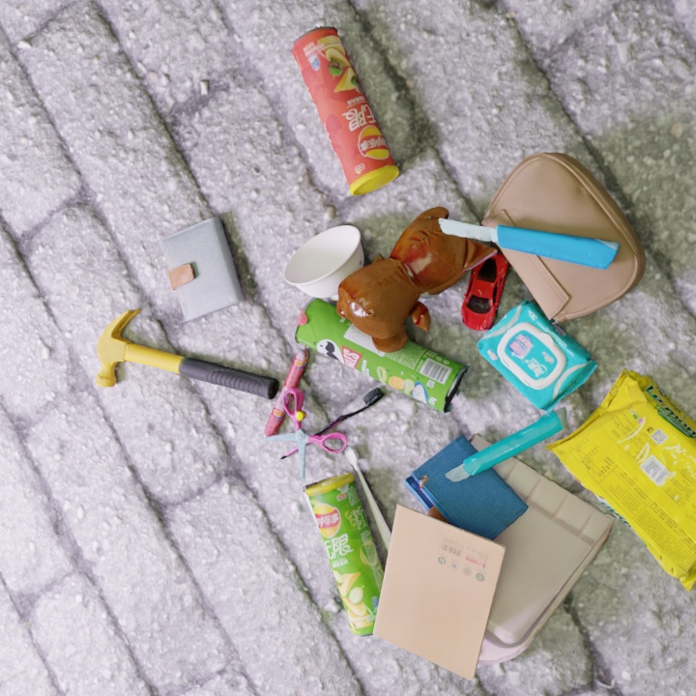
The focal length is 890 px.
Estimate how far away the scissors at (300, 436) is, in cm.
125.8
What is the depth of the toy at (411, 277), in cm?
114.0
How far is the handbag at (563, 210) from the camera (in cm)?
109.5
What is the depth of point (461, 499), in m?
1.128
